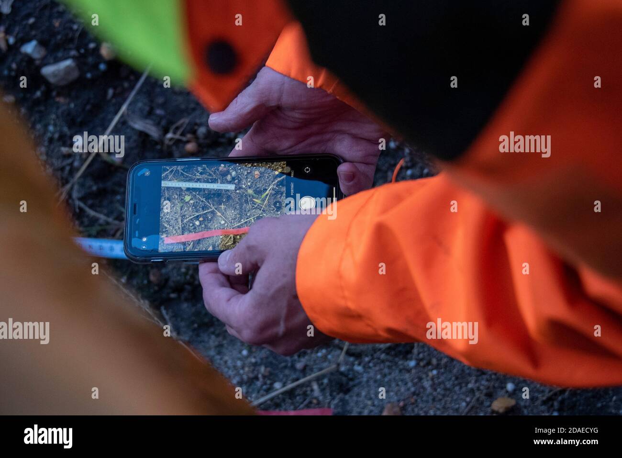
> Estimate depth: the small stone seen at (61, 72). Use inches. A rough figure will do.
Seen from the camera, the small stone seen at (61, 72) lies at a depth of 23 in.
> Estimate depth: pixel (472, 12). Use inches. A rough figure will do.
Seen from the camera, pixel (472, 12) lies at a depth of 9 in.
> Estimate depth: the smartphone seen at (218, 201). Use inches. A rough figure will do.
Seen from the camera, the smartphone seen at (218, 201) lies at a depth of 19 in.
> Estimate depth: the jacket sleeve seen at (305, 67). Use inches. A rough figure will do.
Seen from the camera, the jacket sleeve seen at (305, 67) lies at a depth of 18 in.
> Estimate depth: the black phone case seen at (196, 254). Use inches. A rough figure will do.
Seen from the camera, the black phone case seen at (196, 254) lies at a depth of 19 in.
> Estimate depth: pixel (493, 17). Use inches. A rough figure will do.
Seen from the camera, pixel (493, 17) lies at a depth of 9 in.
